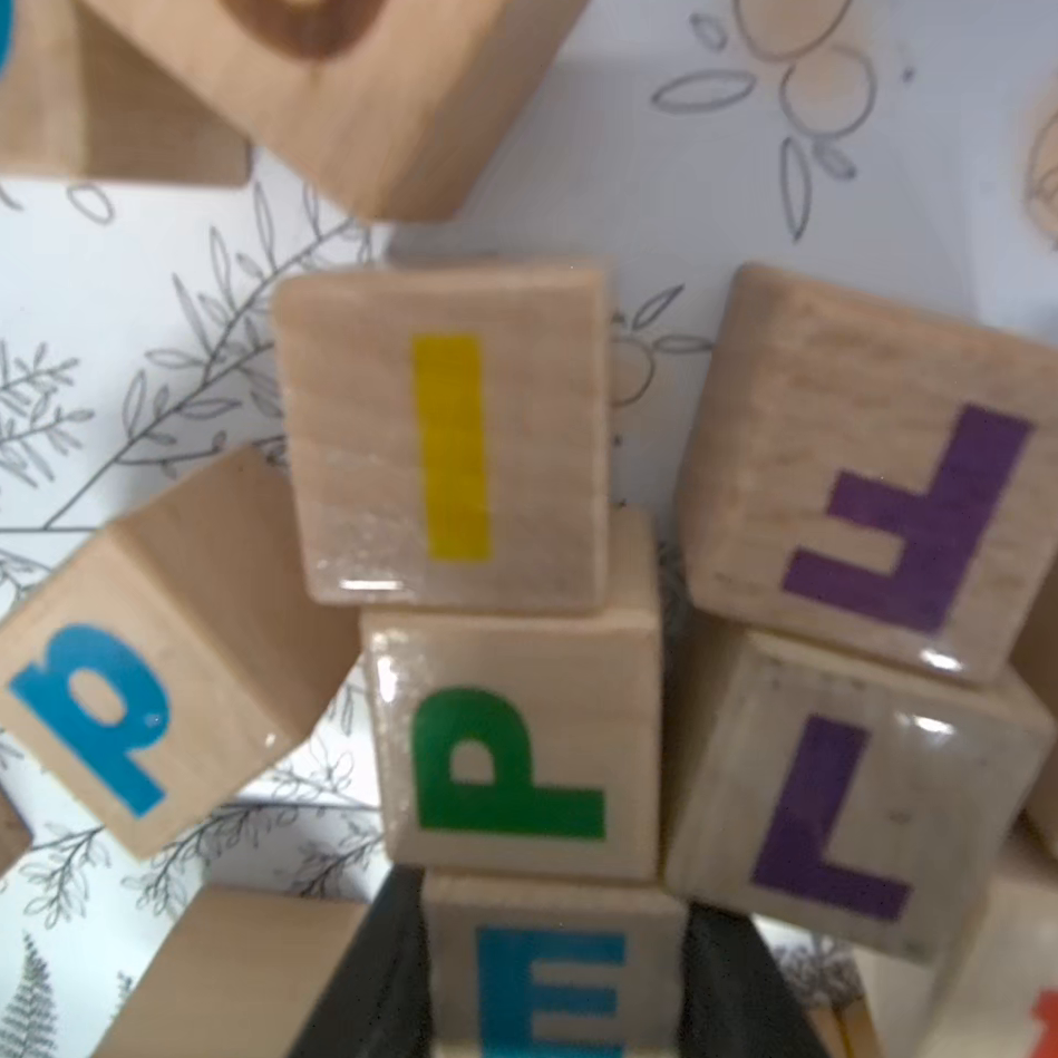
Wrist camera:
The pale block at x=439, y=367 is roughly 3 cm across.
